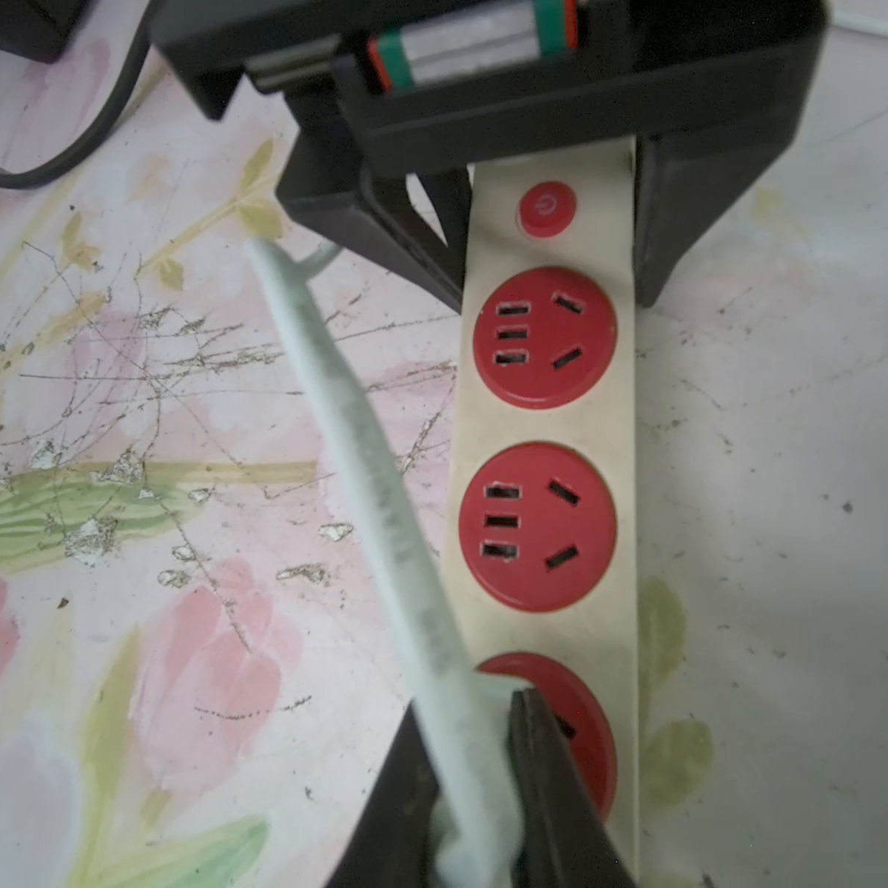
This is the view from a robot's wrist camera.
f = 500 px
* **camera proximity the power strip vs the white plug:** white plug
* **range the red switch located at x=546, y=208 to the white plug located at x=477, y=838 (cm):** 13.1
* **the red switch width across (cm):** 1.6
